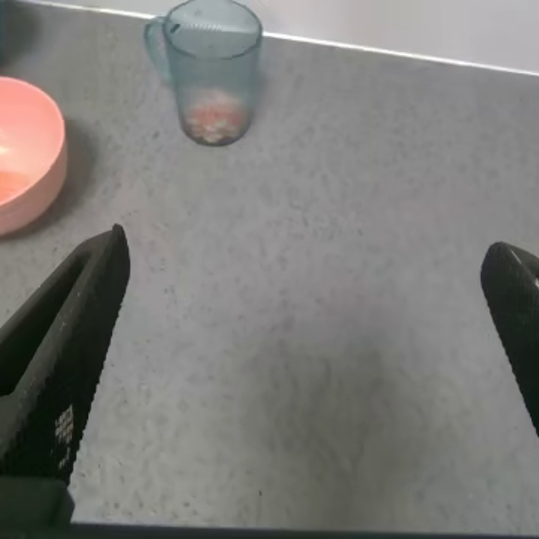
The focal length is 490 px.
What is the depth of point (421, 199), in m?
0.47
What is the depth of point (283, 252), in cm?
42.9
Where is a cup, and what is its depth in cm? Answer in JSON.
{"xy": [202, 39], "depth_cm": 47.7}
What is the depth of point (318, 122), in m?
0.51
